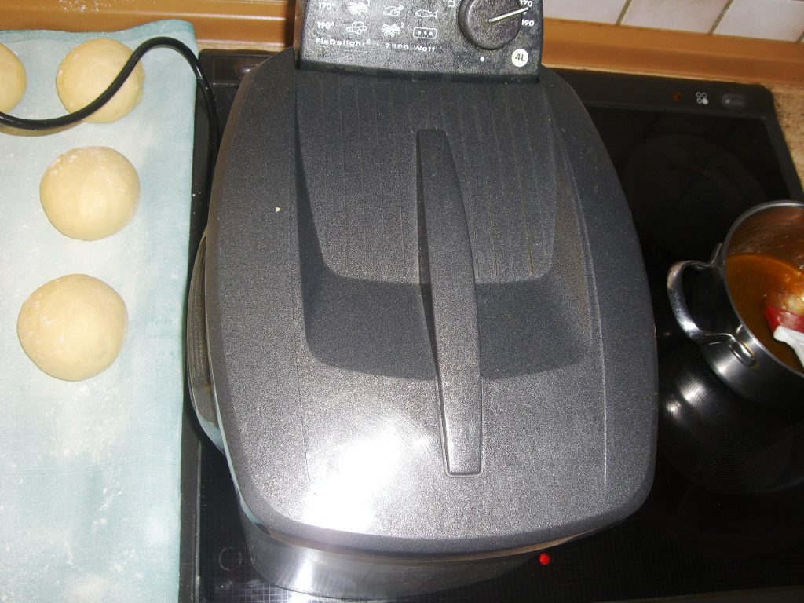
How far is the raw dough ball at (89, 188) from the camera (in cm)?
69.2
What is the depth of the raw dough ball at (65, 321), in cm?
64.1
